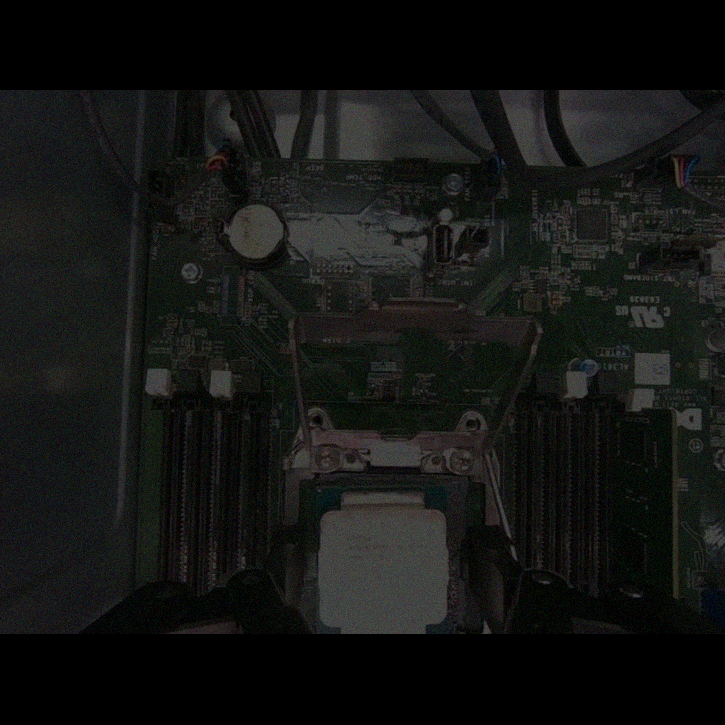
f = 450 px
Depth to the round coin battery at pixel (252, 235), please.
~15.9 cm.
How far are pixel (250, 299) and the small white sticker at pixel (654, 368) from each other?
~15.1 cm.
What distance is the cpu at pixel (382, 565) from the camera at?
~14.6 cm.
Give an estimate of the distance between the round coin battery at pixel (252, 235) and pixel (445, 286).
~7.2 cm.
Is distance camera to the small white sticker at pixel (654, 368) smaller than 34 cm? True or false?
True.
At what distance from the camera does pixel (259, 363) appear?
~16.2 cm.
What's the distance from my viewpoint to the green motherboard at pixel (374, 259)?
~16.5 cm.
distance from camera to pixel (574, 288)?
~16.5 cm.
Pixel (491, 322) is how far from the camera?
~16.4 cm.
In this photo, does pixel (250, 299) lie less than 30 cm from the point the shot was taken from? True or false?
True.
